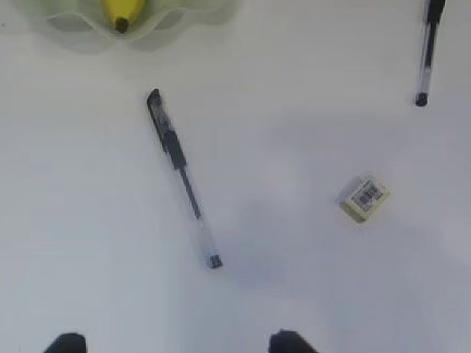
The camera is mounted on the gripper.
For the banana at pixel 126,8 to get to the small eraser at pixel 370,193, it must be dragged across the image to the right.
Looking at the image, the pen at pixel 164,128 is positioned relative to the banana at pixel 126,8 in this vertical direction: down.
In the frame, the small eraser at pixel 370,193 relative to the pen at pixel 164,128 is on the right.
